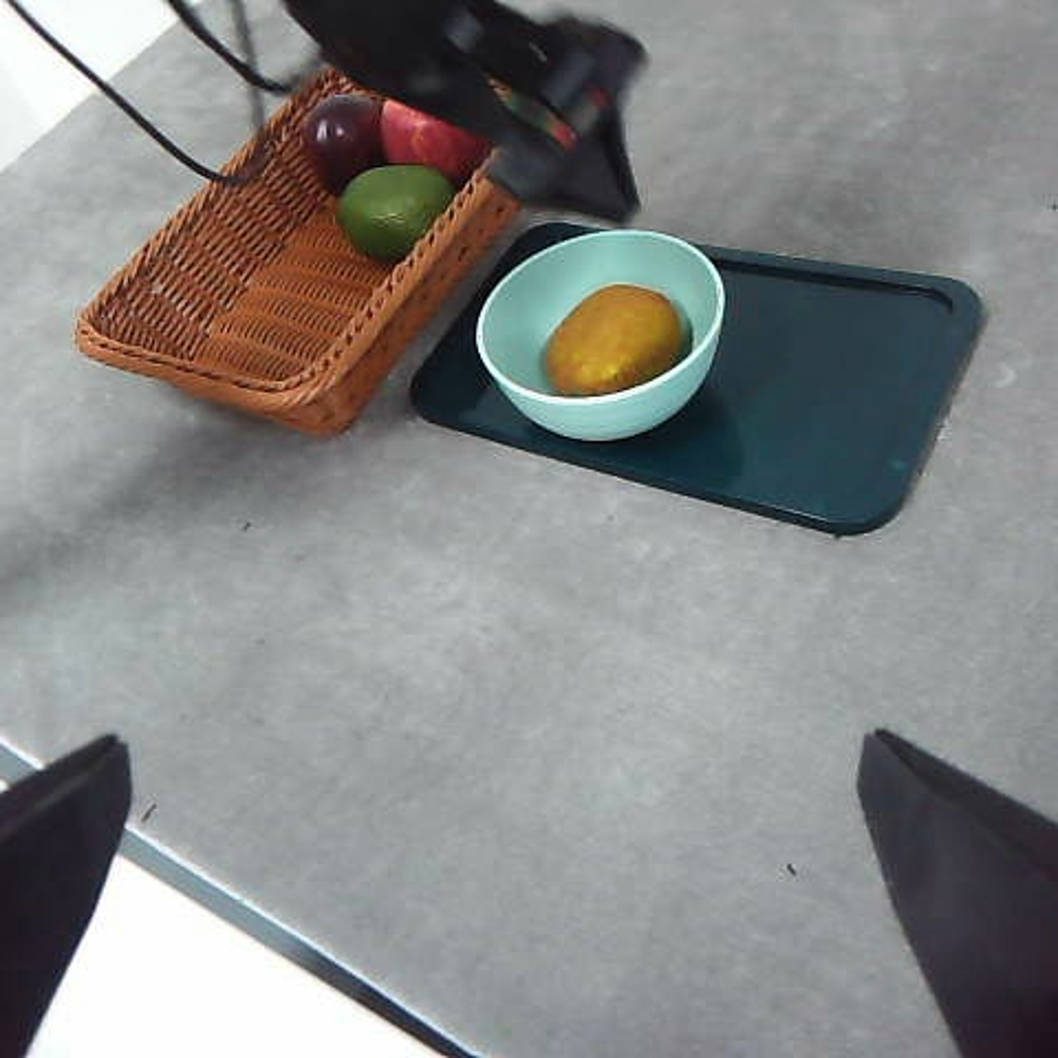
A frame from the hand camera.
Q1. Would a small pan to the left move the wicker basket at 247,307 closer to the edge of the picture?
A1. no

Q2. In normalised coordinates running from -1 at the left edge to +1 at the right edge, is the wicker basket at 247,307's horizontal coordinate negative or positive?
A2. negative

